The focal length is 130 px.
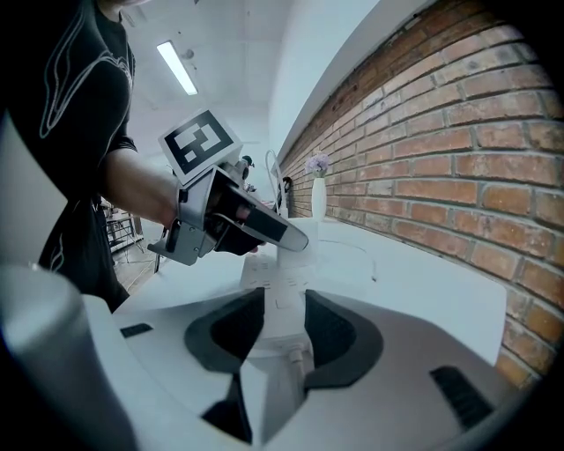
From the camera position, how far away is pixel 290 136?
3.633ft

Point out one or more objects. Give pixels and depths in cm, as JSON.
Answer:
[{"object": "power strip", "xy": [278, 296], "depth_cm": 12.1}]

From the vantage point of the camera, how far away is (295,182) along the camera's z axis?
141.8 centimetres

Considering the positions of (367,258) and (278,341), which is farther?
(367,258)

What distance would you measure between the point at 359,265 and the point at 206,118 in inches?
12.45

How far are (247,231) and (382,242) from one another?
0.388m

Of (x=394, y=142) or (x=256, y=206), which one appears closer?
(x=256, y=206)

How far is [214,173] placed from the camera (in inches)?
4.05

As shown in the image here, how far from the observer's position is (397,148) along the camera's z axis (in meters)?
0.295

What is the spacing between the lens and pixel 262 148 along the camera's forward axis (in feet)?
8.863

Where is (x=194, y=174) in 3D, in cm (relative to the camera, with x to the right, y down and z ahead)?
(-7.7, -4.4, 9.9)

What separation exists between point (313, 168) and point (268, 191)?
243.0cm

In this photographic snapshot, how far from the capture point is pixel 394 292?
5.73 inches

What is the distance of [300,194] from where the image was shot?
4.248ft

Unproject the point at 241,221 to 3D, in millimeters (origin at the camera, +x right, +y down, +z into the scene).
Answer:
(-43, -4, 136)

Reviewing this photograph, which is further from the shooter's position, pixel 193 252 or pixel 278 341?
pixel 193 252

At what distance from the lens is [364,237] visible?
38.9 cm

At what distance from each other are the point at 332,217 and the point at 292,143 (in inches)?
39.58
